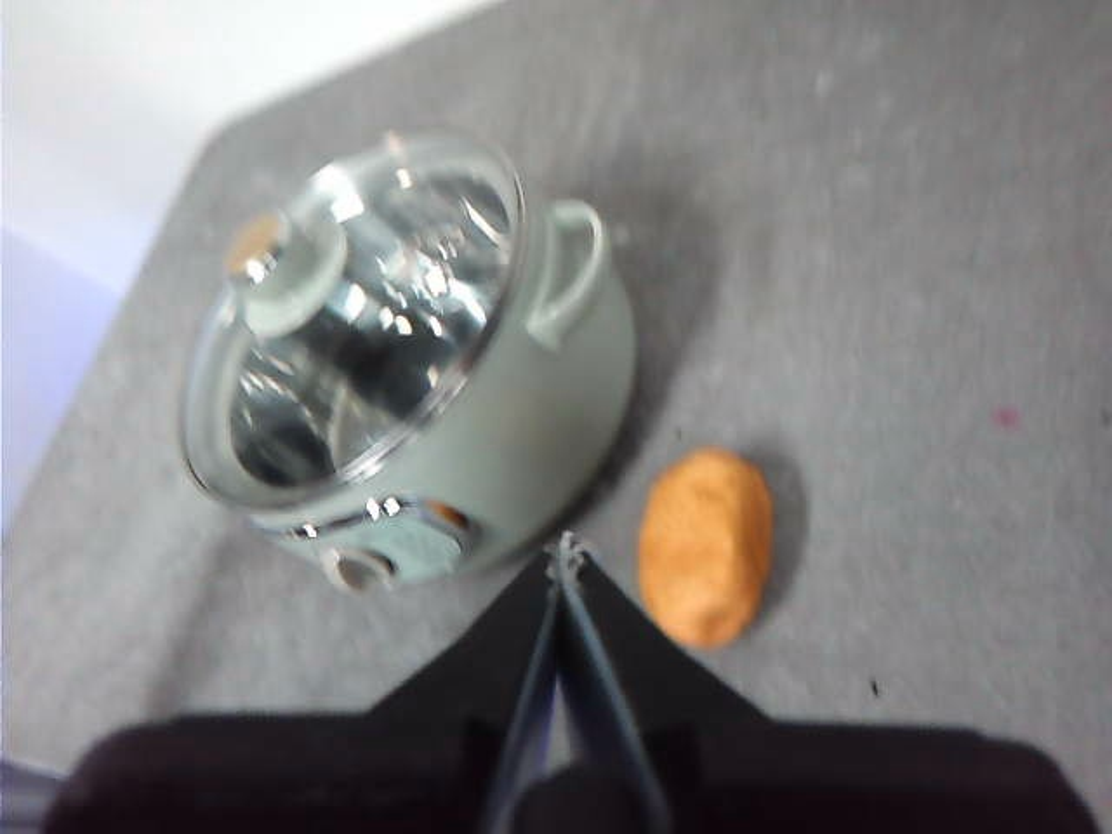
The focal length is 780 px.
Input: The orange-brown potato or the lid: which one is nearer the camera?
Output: the orange-brown potato
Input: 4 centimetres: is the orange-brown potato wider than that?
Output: yes
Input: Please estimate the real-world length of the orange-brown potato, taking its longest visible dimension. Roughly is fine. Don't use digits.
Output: nine centimetres
